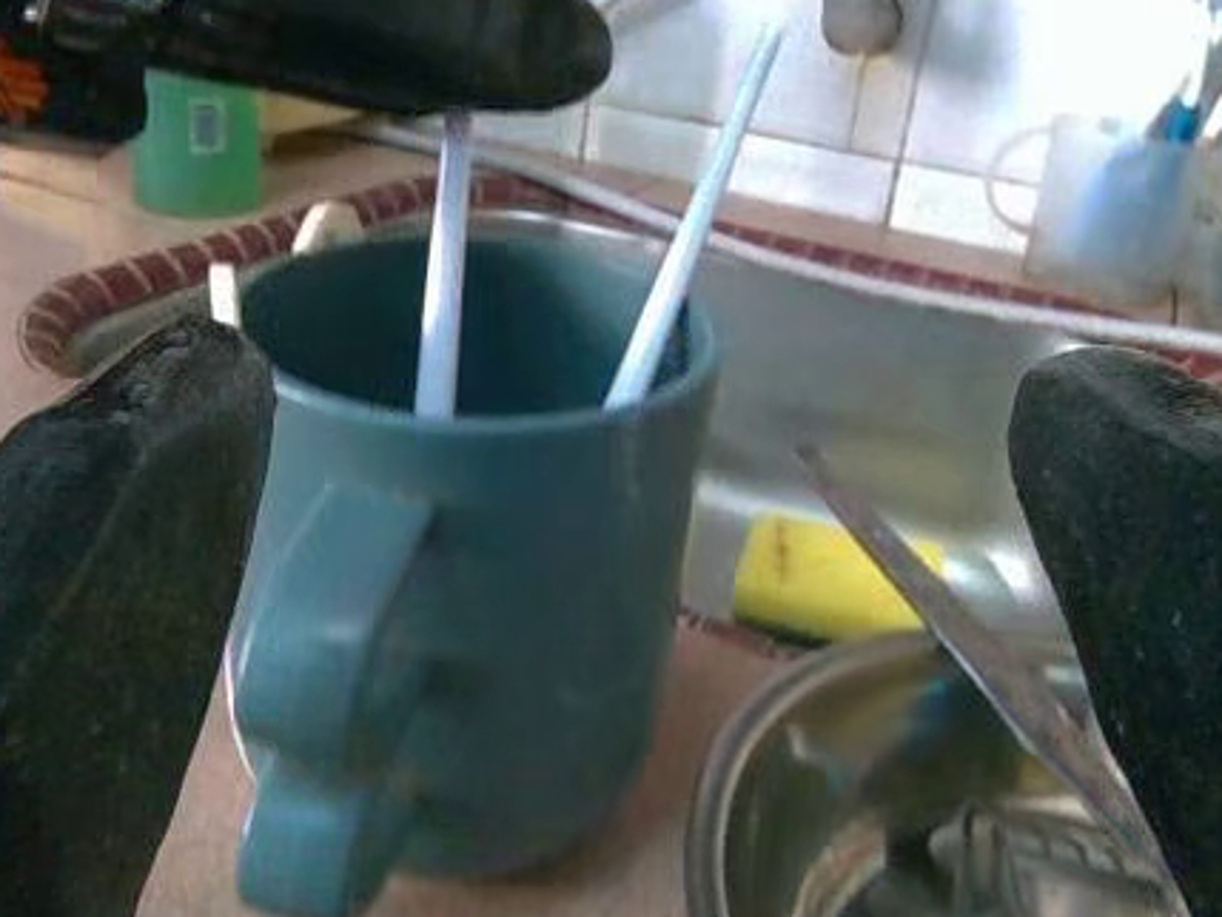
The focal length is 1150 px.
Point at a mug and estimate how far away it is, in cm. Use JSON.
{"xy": [468, 588], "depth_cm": 15.3}
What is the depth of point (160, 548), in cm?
7.3
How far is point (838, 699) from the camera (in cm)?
21.5
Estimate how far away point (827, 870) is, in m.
0.193
